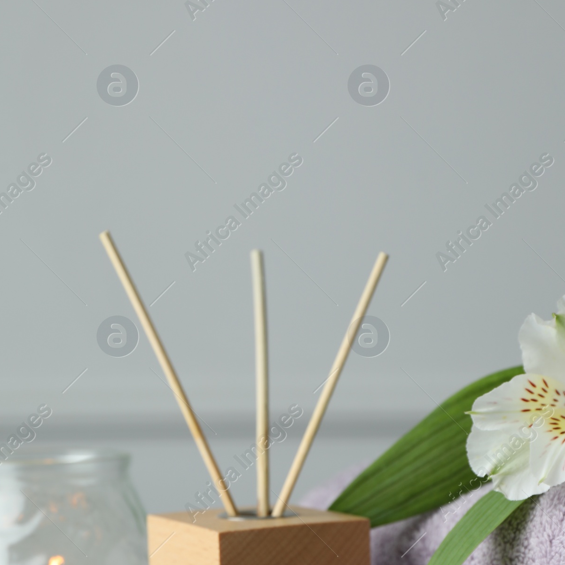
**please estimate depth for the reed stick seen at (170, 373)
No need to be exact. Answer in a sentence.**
The depth of the reed stick seen at (170, 373) is 0.58 meters.

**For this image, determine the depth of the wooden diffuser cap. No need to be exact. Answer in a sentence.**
The wooden diffuser cap lies at roughly 0.54 meters from the camera.

